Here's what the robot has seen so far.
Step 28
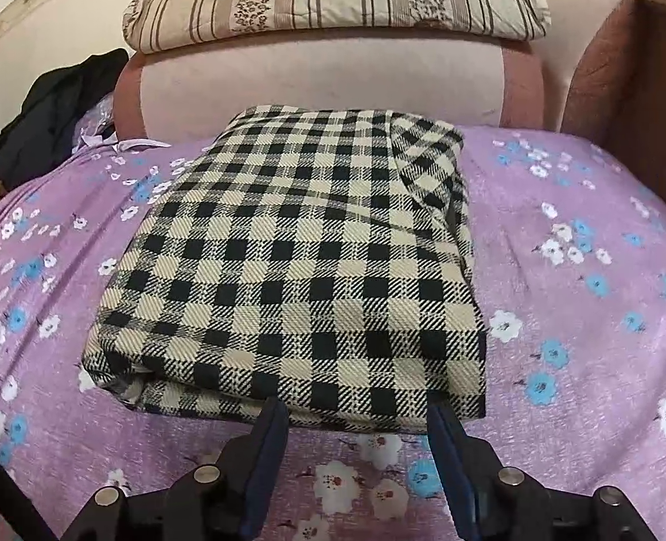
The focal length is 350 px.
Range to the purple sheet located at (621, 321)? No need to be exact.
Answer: About 20 cm.
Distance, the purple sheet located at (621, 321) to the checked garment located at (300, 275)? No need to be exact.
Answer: About 24 cm.
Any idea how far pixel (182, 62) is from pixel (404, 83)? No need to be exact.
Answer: About 39 cm.
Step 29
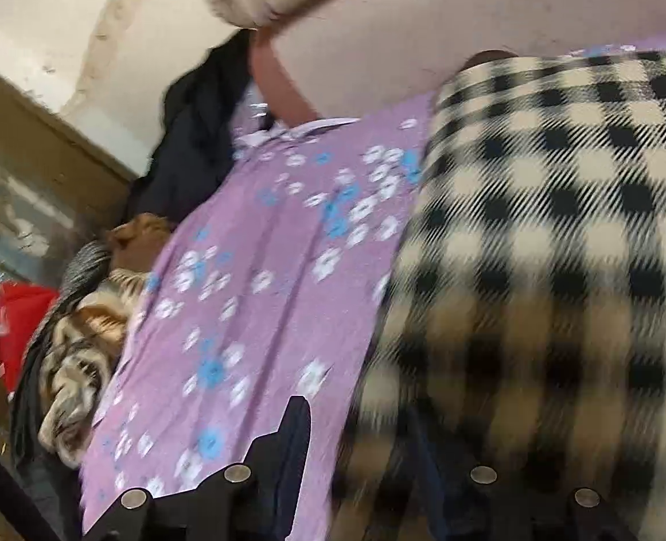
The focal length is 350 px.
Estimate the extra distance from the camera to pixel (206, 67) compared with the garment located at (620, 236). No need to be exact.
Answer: About 58 cm.
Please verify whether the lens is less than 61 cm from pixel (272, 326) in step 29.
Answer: Yes.
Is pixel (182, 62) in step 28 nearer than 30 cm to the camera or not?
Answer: No.
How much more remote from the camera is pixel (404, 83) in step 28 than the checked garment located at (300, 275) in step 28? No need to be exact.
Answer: About 33 cm.
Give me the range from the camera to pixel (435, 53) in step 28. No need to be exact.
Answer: About 49 cm.
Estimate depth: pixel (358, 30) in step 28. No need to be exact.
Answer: About 48 cm.
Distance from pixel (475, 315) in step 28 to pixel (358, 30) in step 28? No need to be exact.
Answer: About 53 cm.
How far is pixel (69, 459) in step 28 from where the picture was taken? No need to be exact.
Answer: About 15 cm.
